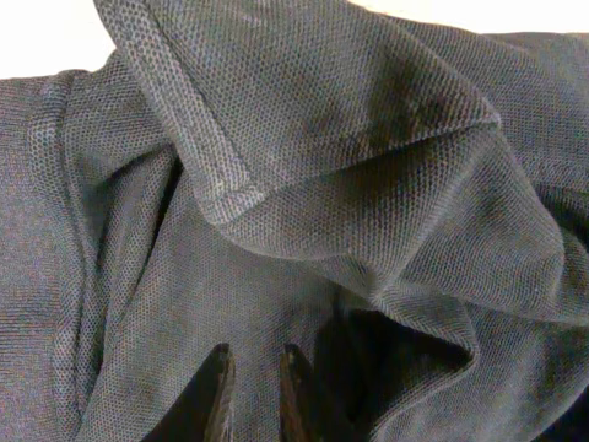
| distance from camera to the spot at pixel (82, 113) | 9 cm. |
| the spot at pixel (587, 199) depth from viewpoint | 13 cm. |
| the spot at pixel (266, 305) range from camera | 12 cm. |
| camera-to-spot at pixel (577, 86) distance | 12 cm. |
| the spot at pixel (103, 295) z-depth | 11 cm. |
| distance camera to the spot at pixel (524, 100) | 12 cm. |
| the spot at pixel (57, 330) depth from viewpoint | 11 cm. |
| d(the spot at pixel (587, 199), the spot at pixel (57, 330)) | 16 cm. |
